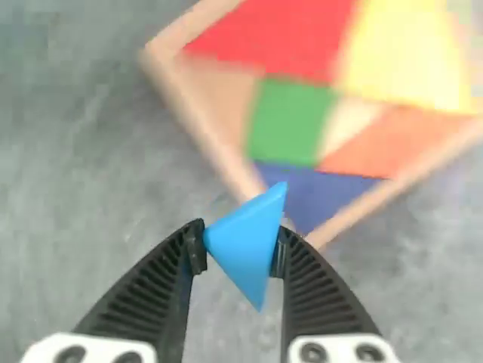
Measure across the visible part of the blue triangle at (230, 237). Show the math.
Physical size ≈ 2.5 cm
Edges: (205, 232), (275, 246)
Size in pixels = √((275 − 205)² + (246 − 232)²) = 71 px
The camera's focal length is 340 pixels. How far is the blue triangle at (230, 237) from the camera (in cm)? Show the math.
Distance = focal length × physical size ÷ size in pixels = 340 × 2.5 ÷ 71 = 12.0 cm
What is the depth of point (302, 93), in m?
0.150
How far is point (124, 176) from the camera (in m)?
0.156
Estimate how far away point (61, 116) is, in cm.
14.6
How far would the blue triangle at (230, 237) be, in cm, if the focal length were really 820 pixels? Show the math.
Distance = focal length × physical size ÷ size in pixels = 820 × 2.5 ÷ 71 = 28.9 cm
